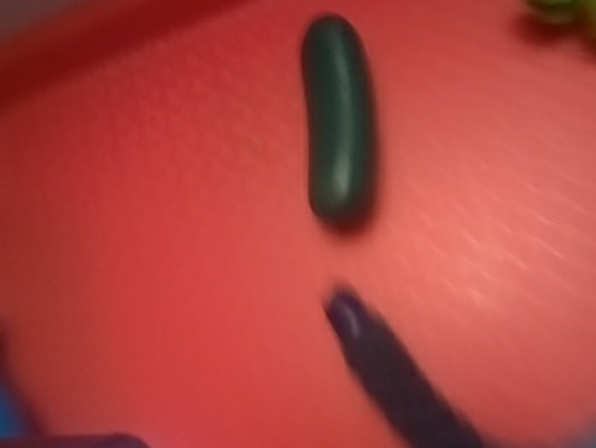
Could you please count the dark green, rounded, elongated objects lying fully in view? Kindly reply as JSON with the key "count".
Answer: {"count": 1}
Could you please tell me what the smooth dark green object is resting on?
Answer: A red textured surface
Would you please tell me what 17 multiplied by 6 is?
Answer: 102
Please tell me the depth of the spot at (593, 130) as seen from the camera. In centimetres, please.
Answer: 18.2 cm
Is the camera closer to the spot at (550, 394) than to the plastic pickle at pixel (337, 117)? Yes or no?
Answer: Yes
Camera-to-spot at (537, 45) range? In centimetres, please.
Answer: 19.5 cm
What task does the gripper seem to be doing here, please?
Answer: Possibly reaching for an object on the red surface
